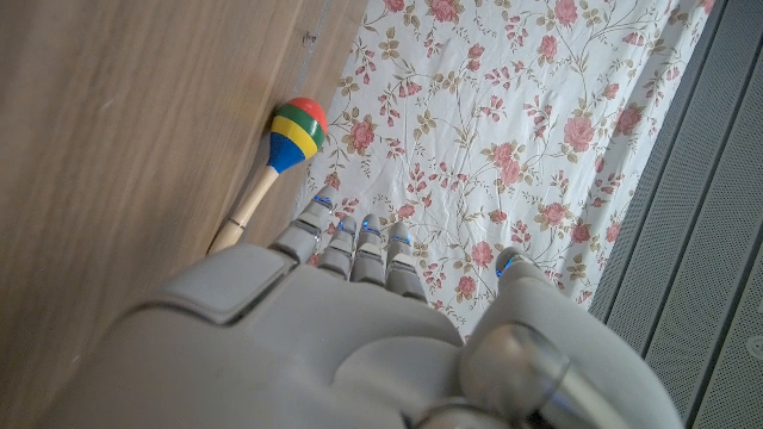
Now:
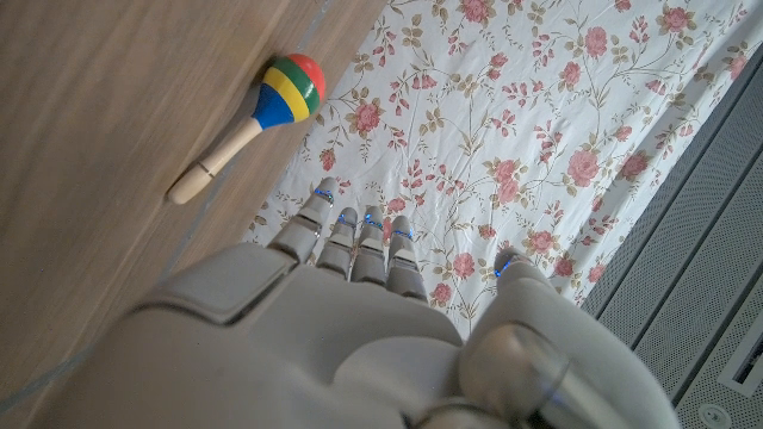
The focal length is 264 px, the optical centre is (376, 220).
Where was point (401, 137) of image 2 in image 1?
[397, 146]
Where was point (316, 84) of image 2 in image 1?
[319, 120]
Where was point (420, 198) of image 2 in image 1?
[427, 199]
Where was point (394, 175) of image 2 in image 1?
[398, 184]
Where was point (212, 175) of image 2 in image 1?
[243, 227]
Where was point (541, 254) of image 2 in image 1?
[556, 226]
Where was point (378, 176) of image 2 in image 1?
[383, 188]
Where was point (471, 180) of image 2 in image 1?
[473, 171]
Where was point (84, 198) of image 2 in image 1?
[147, 277]
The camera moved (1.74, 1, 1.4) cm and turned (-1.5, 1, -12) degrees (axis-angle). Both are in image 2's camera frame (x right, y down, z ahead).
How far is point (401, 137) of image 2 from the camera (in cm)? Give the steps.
Match in image 1: (397, 146)
Lens distortion: small
Without the rotation = (397, 146) rotated by (1.5, -1, 12) degrees = (408, 144)
Shift in x = 408 - 401 = 7 px, too small to triangulate
Depth ≈ 60.0 cm
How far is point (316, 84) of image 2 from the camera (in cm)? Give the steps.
Match in image 1: (319, 120)
Lens distortion: small, but non-square pixels can throw off triangulation
Depth ≈ 27.0 cm
